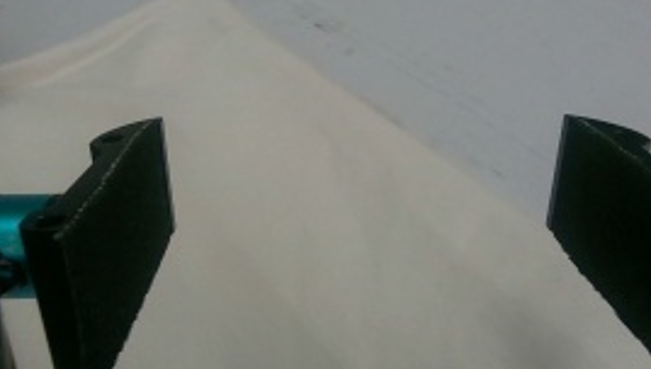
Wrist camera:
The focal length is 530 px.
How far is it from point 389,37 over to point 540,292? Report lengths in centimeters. 17.4 centimeters
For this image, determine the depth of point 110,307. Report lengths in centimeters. 7.9 centimeters
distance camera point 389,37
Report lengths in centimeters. 31.2 centimeters
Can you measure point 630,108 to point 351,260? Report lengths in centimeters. 18.0 centimeters
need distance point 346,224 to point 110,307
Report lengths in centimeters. 14.5 centimeters
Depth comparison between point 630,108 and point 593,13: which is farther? point 593,13
